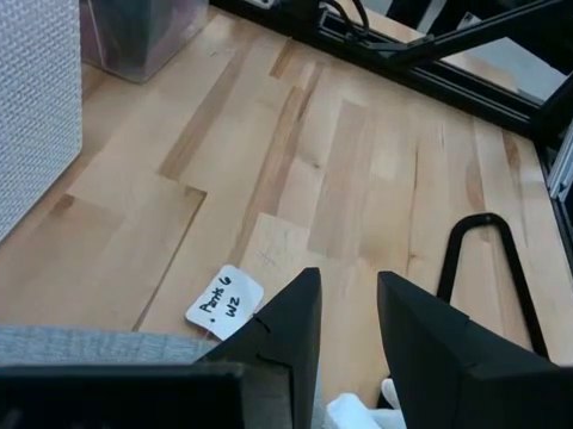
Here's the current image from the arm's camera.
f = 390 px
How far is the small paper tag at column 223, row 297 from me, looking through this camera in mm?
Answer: 271
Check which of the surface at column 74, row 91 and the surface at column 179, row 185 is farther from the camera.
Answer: surface at column 179, row 185
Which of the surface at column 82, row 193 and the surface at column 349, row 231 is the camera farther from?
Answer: surface at column 349, row 231
